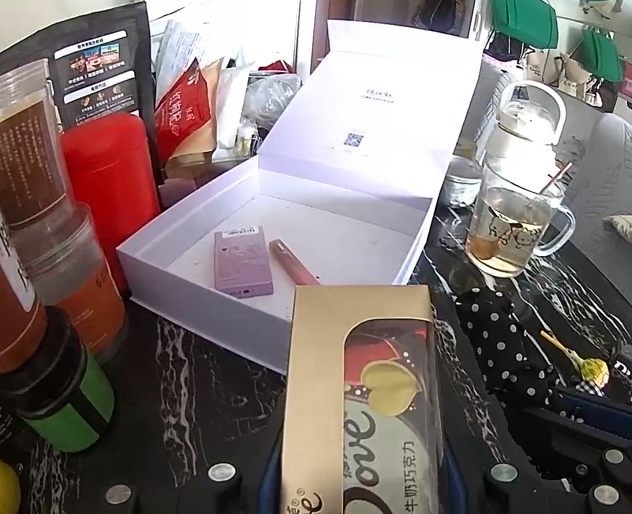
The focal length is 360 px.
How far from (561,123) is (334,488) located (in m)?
0.507

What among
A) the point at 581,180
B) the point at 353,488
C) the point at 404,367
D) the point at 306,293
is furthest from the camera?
the point at 581,180

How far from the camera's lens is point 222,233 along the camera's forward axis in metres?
0.361

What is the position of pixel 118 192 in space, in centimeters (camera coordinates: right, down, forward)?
(-16.7, -6.0, 26.8)

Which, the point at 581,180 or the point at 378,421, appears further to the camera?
the point at 581,180

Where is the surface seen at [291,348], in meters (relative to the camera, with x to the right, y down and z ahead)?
(-0.007, 0.027, 0.102)

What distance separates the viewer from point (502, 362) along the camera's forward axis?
4.67 inches

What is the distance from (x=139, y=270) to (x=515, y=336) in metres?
0.271

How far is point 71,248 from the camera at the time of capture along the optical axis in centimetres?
20.2

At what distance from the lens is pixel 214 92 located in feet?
1.432

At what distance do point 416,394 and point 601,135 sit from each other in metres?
0.728

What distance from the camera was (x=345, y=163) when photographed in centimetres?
39.5

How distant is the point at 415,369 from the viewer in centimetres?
9.3

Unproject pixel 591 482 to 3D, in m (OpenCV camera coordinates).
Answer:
(0.092, 0.073, 0.075)

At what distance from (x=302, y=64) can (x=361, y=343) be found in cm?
110.6

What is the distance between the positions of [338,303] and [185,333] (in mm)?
209

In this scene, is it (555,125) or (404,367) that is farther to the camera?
(555,125)

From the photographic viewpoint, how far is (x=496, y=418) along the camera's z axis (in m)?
0.217

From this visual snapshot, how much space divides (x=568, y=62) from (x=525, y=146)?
2.276 meters

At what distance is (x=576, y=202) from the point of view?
56.2 cm

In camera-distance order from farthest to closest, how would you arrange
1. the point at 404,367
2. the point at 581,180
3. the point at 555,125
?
the point at 581,180
the point at 555,125
the point at 404,367

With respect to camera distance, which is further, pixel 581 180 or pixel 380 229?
pixel 581 180

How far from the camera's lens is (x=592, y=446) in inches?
3.27
